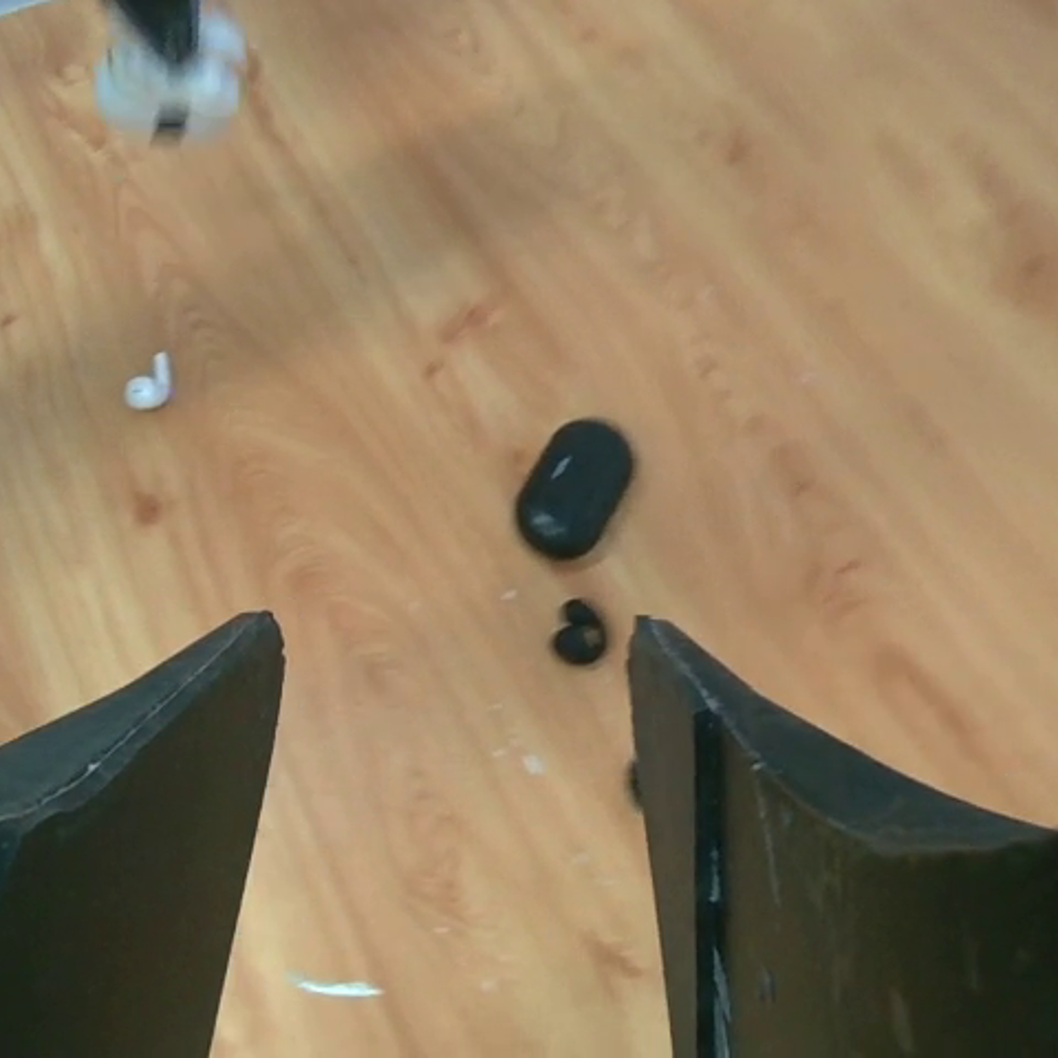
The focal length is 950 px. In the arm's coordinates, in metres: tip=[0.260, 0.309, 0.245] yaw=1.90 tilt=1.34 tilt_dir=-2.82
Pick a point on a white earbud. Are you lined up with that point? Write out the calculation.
White earbud: at (146, 391)
Going straight down, the gripper lands at: (458, 847)
Error right in the picture: about -0.147 m
Error up in the picture: about 0.198 m
Picture right, in the arm's axes = (cos(yaw), sin(yaw)) = (cos(1.90), sin(1.90)) = (-0.323, 0.946)
Picture up, in the arm's axes = (-sin(yaw), cos(yaw)) = (-0.946, -0.323)
Move = error right * picture right + error up * picture up = -0.147 * (-0.323, 0.946) + 0.198 * (-0.946, -0.323) = (-0.140, -0.203) m
New position = tip + move = (0.260, 0.309) + (-0.140, -0.203) = (0.120, 0.106) m
Distance to move = sqrt((-0.140)^2 + (-0.203)^2) = 0.247 m
Lined up (within 0.02 m)? 0.247 >= 0.02, so no
